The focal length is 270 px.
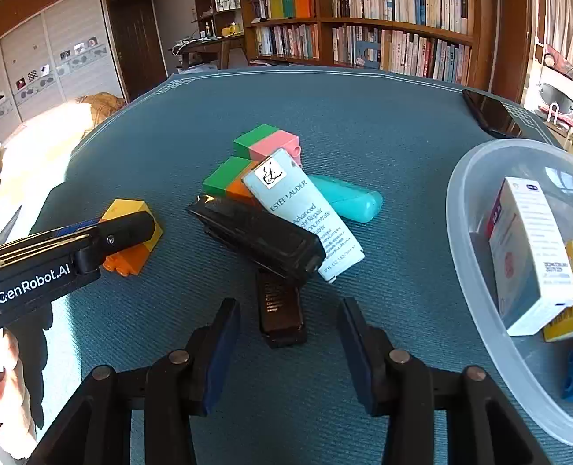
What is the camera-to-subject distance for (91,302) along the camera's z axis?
5.60 inches

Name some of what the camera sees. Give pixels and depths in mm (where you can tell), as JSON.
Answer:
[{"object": "black case", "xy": [258, 238], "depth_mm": 107}, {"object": "dark brown bottle", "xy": [280, 309], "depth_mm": 113}, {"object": "white Estee Lauder box", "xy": [307, 216], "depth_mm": 120}, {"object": "clear plastic bowl", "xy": [470, 287]}, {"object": "teal case", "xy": [349, 199], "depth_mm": 150}, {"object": "phone", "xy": [492, 113], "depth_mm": 263}]

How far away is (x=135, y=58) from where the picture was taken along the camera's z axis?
316.9 centimetres

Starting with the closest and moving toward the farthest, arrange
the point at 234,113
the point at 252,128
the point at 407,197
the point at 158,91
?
the point at 407,197
the point at 252,128
the point at 234,113
the point at 158,91

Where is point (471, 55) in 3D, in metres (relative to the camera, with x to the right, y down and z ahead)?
(0.640, -0.619, 0.623)

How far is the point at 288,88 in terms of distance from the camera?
1.177 ft

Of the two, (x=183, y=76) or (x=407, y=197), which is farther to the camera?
(x=183, y=76)

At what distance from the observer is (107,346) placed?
0.12 metres

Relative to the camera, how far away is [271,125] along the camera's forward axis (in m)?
0.27

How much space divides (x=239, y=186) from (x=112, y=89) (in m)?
3.73

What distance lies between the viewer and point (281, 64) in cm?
148.6

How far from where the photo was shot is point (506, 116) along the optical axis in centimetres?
26.0

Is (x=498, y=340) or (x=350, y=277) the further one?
(x=350, y=277)

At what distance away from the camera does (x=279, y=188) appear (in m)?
0.12

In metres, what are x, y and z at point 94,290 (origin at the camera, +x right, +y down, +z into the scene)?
(-0.132, 0.039, 0.149)

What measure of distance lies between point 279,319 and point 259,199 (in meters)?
0.05

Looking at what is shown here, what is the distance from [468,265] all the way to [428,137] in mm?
182

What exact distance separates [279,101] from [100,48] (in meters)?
3.60
